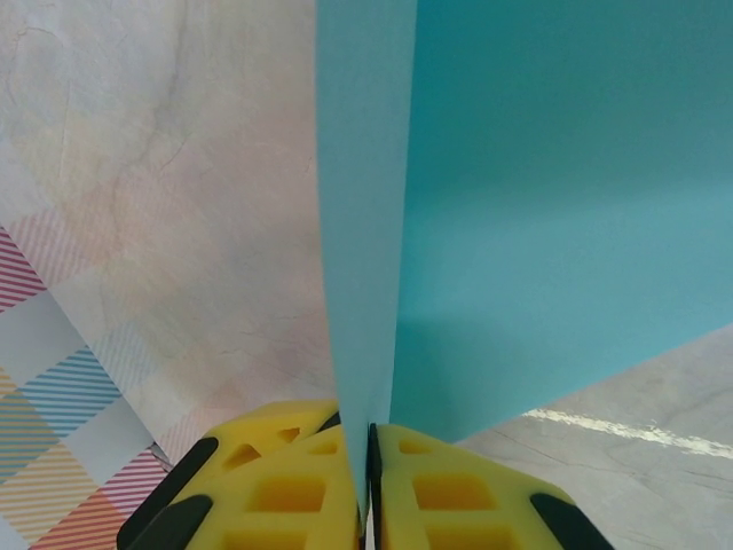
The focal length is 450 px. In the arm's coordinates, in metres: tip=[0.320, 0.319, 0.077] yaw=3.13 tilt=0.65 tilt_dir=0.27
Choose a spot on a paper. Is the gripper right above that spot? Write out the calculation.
Paper: at (568, 246)
Going straight down, the gripper lands at: (490, 293)
Error right in the picture: about 0.017 m
Error up in the picture: about 0.021 m
Picture right, in the arm's axes = (cos(yaw), sin(yaw)) = (cos(3.13), sin(3.13)) = (-1.000, 0.012)
Picture up, in the arm's axes = (-sin(yaw), cos(yaw)) = (-0.012, -1.000)
Move = error right * picture right + error up * picture up = 0.017 * (-1.000, 0.012) + 0.021 * (-0.012, -1.000) = (-0.017, -0.021) m
Target = tip + move = (0.320, 0.319) + (-0.017, -0.021) = (0.303, 0.298) m
Distance to move = sqrt((-0.017)^2 + (-0.021)^2) = 0.027 m
Lined up (within 0.02 m)? 0.027 >= 0.02, so no
